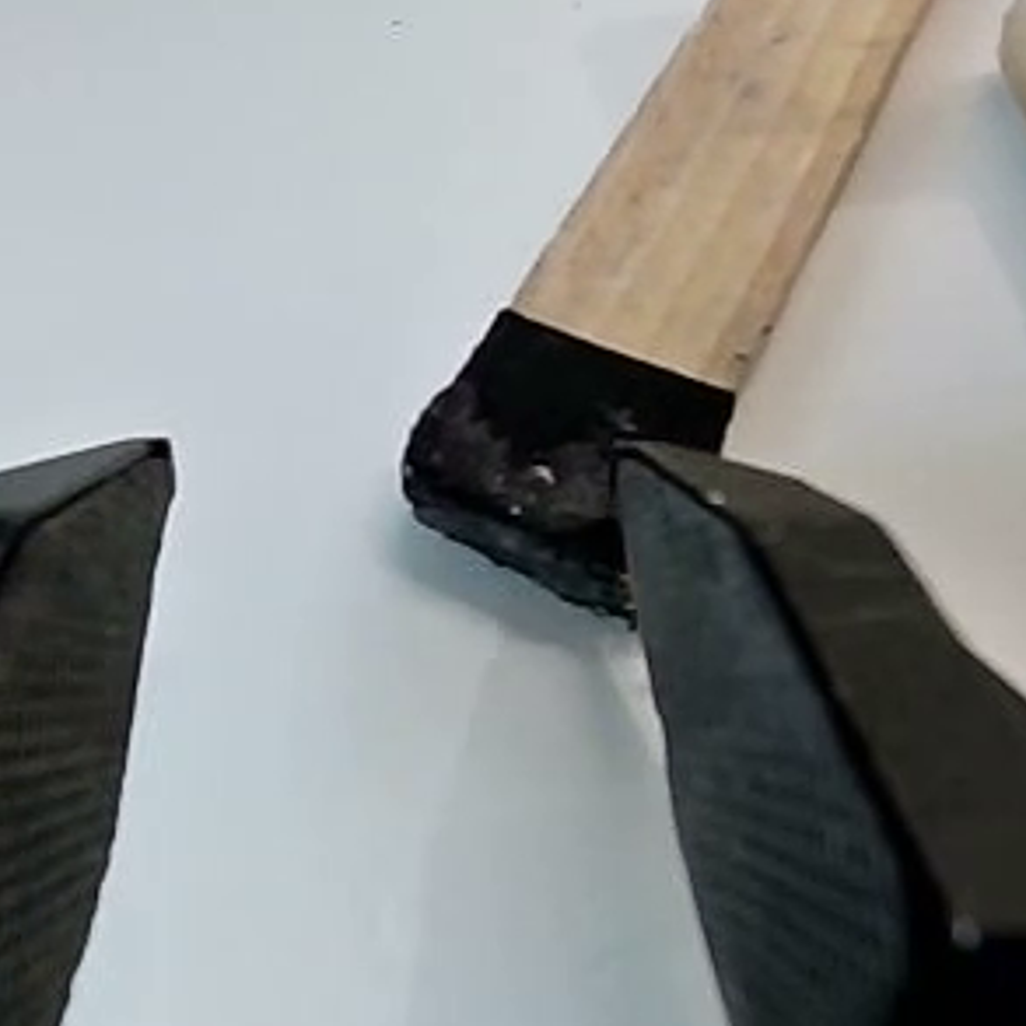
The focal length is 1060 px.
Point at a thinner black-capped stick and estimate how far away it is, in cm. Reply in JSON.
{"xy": [632, 330], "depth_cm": 11.5}
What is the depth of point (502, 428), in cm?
11.0
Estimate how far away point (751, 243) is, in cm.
12.0
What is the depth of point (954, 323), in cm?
12.3
